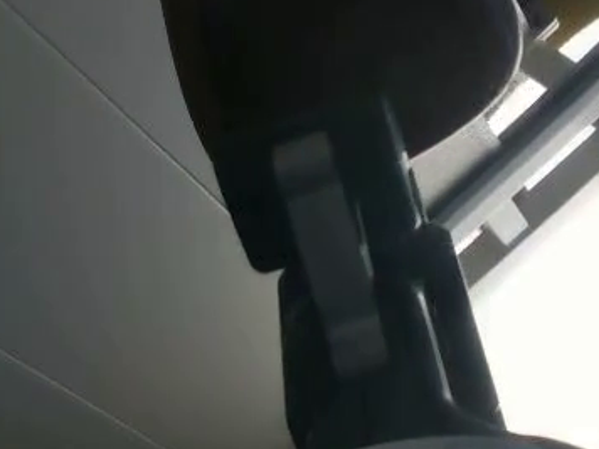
Question: Which one is more distant from the lens: point [540, 194] or point [127, 169]?
Answer: I'd go with point [540, 194].

Question: What distance is point [111, 44] from the camera at (meters)?
Answer: About 1.27 meters.

Question: Is the distance from the camera to point [123, 42] greater than the distance to point [522, 165]?
Answer: no

Question: Give the depth of point [34, 174] relative to the camera. I need it in meters.
Answer: That's 1.31 meters.

